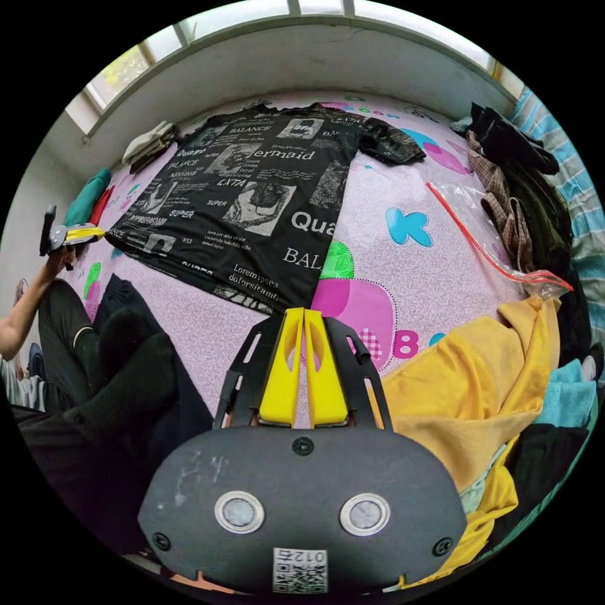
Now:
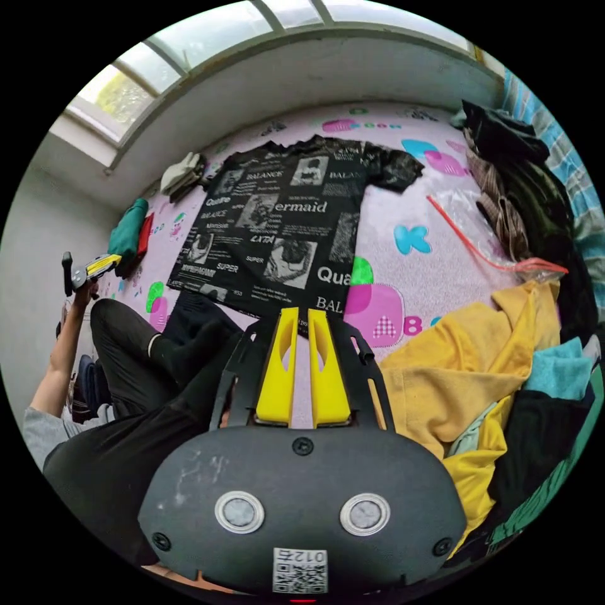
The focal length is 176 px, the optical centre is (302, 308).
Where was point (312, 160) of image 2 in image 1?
[306, 120]
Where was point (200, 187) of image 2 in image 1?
[178, 143]
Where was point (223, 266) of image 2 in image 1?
[177, 213]
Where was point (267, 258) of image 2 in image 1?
[232, 201]
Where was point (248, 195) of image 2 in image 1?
[227, 144]
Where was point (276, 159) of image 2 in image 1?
[266, 118]
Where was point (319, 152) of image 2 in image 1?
[315, 115]
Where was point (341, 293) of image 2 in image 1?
[322, 244]
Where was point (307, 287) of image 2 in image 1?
[274, 234]
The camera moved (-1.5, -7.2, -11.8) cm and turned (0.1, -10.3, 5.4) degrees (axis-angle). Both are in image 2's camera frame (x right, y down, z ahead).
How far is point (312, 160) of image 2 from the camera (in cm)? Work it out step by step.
Same point in image 1: (306, 120)
Lens distortion: too large to triangulate
Estimated depth ≈ 46.1 cm
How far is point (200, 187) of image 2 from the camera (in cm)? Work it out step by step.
Same point in image 1: (178, 143)
Lens distortion: too large to triangulate
Estimated depth ≈ 64.0 cm
